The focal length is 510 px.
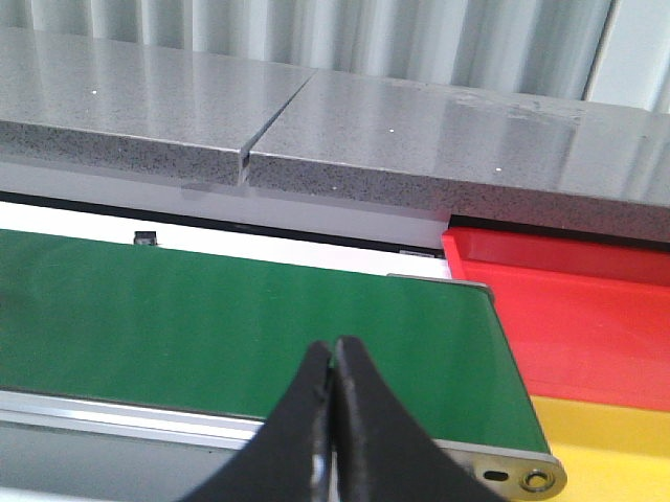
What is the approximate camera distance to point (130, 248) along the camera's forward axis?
379 millimetres

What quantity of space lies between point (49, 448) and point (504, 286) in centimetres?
41.7

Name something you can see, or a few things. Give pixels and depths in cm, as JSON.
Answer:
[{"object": "red tray", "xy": [566, 302], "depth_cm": 50.9}]

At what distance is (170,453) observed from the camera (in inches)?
10.20

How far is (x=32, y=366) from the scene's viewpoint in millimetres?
265

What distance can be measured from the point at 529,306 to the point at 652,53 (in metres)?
0.75

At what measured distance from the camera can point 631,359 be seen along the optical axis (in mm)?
438

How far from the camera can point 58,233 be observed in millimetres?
538

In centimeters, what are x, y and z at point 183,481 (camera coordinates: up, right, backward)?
(-12.6, -7.7, -26.9)

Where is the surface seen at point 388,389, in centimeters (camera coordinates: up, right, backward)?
(-2.6, 1.0, -9.1)

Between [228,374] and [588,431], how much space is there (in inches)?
9.33

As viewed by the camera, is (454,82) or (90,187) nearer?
(90,187)

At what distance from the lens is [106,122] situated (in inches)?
22.53

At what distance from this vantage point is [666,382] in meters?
0.41

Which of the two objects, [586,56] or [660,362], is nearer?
[660,362]

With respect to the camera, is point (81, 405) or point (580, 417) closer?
point (81, 405)

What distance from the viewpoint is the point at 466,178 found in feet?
1.73

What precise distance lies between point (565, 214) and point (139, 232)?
0.43 metres
